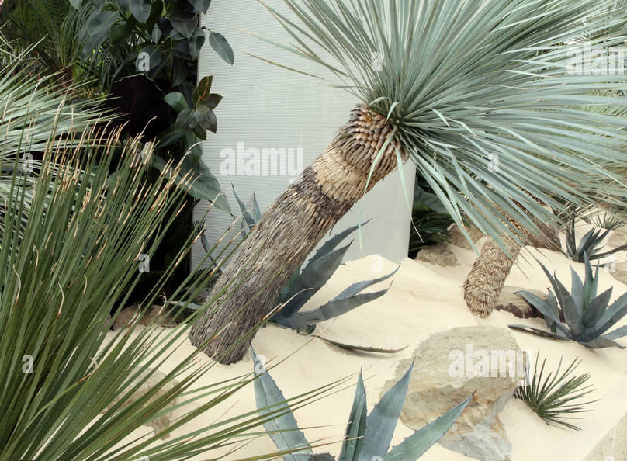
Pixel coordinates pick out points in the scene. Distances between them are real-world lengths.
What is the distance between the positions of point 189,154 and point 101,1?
83 centimetres

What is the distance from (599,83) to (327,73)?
1686 millimetres

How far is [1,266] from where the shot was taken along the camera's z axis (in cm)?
145

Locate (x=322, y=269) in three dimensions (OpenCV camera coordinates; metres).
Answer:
(0.04, 0.18, 3.41)

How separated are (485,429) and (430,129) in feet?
3.96

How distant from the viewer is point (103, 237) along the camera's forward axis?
5.28 ft

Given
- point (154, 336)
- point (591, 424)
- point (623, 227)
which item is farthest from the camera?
point (623, 227)

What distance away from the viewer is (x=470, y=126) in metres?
2.74

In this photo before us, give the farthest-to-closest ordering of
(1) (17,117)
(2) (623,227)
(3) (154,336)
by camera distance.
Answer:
(2) (623,227)
(1) (17,117)
(3) (154,336)

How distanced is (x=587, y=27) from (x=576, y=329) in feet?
6.28

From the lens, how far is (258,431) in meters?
2.53

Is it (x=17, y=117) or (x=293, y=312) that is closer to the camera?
(x=17, y=117)

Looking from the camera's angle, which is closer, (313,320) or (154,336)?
(154,336)

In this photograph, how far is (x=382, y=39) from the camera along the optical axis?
2.84 meters

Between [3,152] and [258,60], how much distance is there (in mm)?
1795

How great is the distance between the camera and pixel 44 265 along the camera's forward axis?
1.44m

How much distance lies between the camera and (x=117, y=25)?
324cm

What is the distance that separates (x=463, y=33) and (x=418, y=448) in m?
1.58

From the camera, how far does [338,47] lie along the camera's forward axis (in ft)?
10.3

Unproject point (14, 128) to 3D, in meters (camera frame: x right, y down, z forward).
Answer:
(-1.07, -0.36, 2.49)

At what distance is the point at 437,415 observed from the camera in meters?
2.96

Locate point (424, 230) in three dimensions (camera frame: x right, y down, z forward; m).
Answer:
(0.84, 0.00, 5.54)

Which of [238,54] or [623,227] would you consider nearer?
[238,54]
